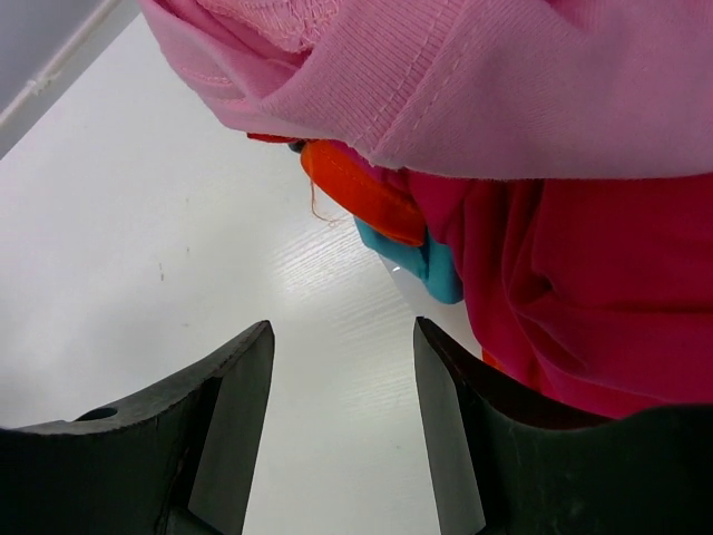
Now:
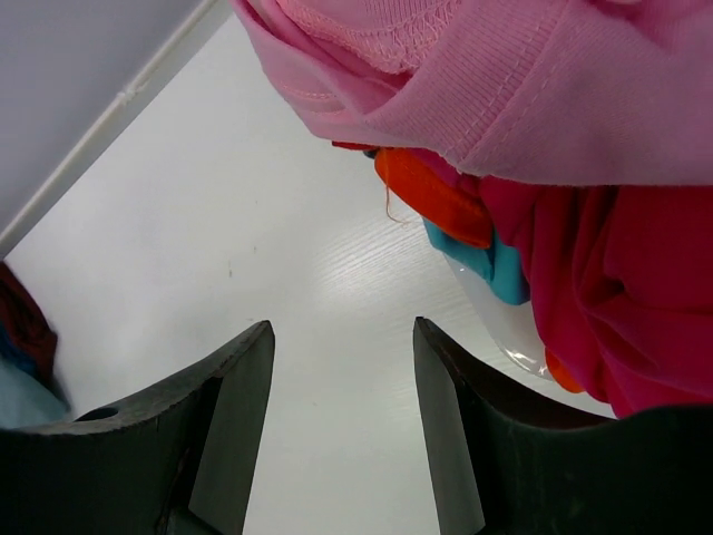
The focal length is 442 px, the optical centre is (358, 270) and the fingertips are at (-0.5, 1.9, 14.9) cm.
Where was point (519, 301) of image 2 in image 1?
[454, 300]
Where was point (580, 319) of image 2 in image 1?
[512, 318]
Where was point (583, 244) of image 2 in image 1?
[511, 241]
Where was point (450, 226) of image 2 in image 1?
[380, 224]
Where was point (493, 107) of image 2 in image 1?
[402, 90]
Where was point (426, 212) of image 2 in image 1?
[354, 209]
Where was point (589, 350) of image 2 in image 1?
[522, 350]
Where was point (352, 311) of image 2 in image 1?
[293, 313]
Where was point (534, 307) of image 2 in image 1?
[467, 306]
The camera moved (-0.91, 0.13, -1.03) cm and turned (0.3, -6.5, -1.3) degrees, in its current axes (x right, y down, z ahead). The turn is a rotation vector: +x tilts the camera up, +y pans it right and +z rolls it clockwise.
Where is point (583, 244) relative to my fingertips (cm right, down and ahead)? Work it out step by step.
In image 1: (511, 241)
Lens distortion: small, but the shift is too small to rely on once the turn is undone
Depth by eye ≈ 13.1 cm
Right of the camera = (x − centre x) × depth / focal length = (583 − 358) × 13.1 / 442 = 6.7 cm
Down from the camera = (y − centre y) × depth / focal length = (244 − 270) × 13.1 / 442 = -0.8 cm
Offset = (right, down, depth) − fingertips = (6.7, -0.8, 13.1) − (-0.5, 1.9, 14.9) = (7.2, -2.7, -1.8) cm
Between the fingers? no
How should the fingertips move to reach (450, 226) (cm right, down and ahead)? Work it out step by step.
In image 1: (380, 224)
Lens distortion: small
With the camera's turn undone = (380, 224) rotated by (-0.3, 6.5, 1.3) degrees = (432, 227)
Parallax in x = 432 − 450 = -18 px
Pixels from centre = 432 − 358 = 74 px
Depth = (focal length × move right − pixels from centre × move ahead) / parallax = (442 × (-0.91) − 74 × (-1.03)) / (-18) = (-402.22 − (-76.22)) / (-18) = -326 / (-18) = 18.1 cm
Right of the camera = (x − centre x) × depth / focal length = (450 − 358) × 18.1 / 442 = 3.8 cm
Down from the camera = (y − centre y) × depth / focal length = (226 − 270) × 18.1 / 442 = -1.8 cm
Offset = (right, down, depth) − fingertips = (3.8, -1.8, 18.1) − (-0.5, 1.9, 14.9) = (4.3, -3.7, 3.2) cm
Between the fingers? no
